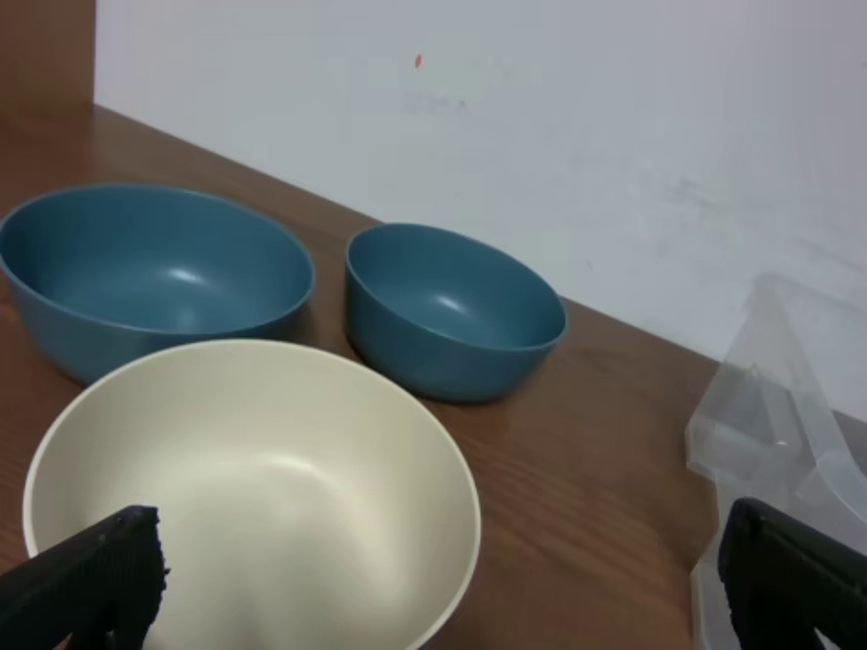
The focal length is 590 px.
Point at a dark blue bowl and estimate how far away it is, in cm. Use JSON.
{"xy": [147, 268], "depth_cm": 40.1}
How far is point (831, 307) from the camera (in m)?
0.416
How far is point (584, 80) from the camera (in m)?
0.516
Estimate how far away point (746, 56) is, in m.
0.478
